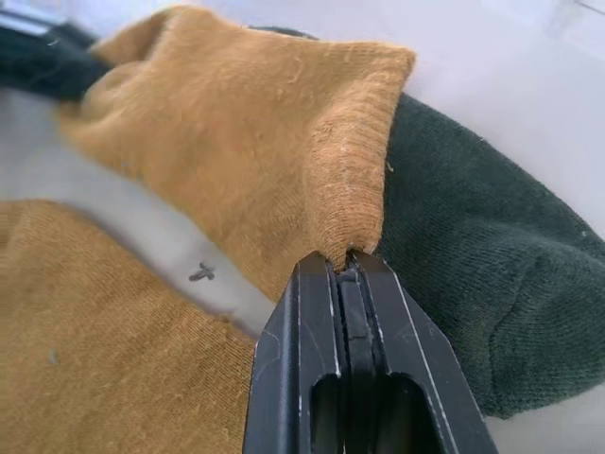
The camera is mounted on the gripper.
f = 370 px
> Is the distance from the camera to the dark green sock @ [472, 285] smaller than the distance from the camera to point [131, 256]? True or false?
True.
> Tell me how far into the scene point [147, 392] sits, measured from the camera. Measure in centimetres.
11.0 cm.
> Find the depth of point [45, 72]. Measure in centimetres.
15.9 cm.
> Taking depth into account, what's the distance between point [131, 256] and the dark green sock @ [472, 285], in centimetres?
11.7 cm.
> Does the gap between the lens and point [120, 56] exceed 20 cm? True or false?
False.
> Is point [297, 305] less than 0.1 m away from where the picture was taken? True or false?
True.
